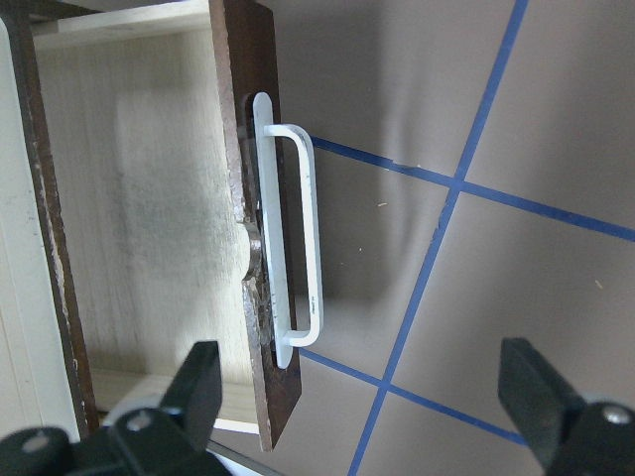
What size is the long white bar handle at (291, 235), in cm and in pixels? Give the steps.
Real size: about 16.4 cm
Endpoints: (282, 124), (301, 346)
Size in pixels = sqrt((301 - 282)^2 + (346 - 124)^2) = 223 px
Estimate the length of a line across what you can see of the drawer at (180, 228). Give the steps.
Real size: about 15.7 cm
Endpoints: (43, 239), (262, 222)
Size in pixels = sqrt((262 - 43)^2 + (239 - 222)^2) = 220 px
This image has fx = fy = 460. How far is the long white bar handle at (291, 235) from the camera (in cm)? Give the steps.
Distance from the camera = focal length * real size / size in pixels = 460 * 16.4 / 223 = 33.8 cm
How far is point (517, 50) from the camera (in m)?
0.38
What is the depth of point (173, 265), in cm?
40.6
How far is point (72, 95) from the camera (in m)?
0.39
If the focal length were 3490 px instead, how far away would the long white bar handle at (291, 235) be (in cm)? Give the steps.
Distance from the camera = focal length * real size / size in pixels = 3490 * 16.4 / 223 = 256.7 cm
